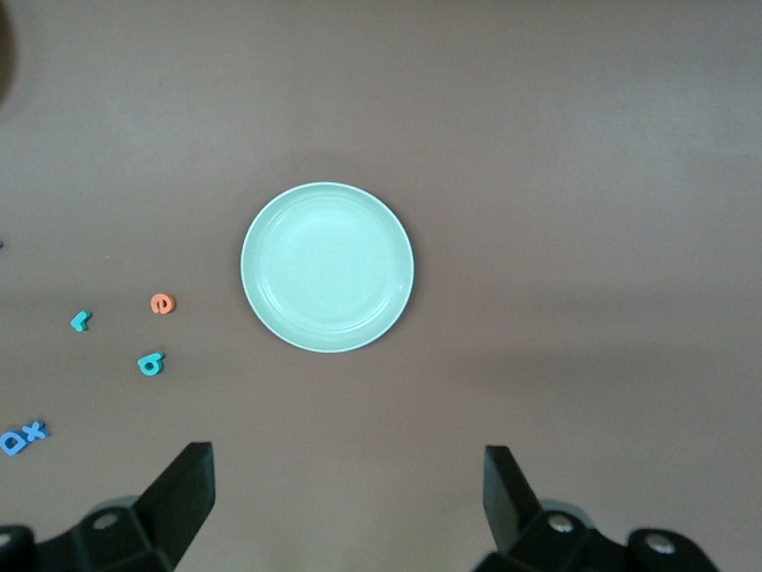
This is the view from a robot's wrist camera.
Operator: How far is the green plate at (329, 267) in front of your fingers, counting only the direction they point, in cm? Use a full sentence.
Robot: For the fingertips to be even with the green plate at (329, 267), the arm must advance 39 cm.
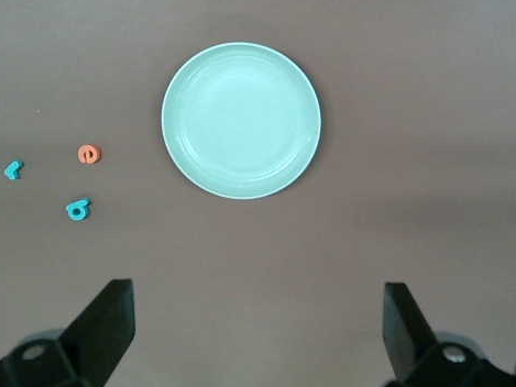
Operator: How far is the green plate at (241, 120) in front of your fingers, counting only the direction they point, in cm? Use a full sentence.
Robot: For the fingertips to be even with the green plate at (241, 120), the arm must advance 39 cm.
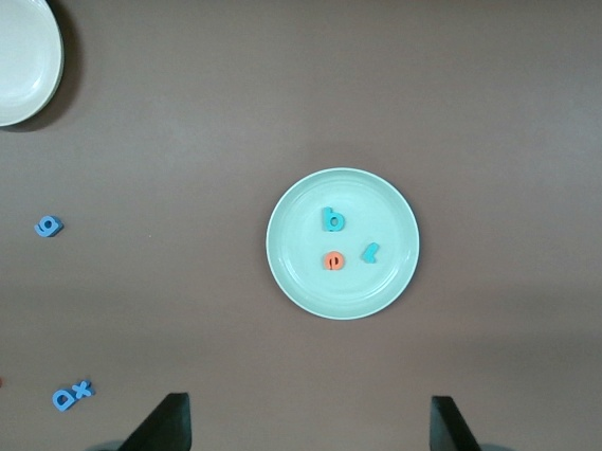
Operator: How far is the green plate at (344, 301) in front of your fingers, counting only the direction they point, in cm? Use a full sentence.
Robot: For the fingertips to be even with the green plate at (344, 301), the arm must advance 39 cm.
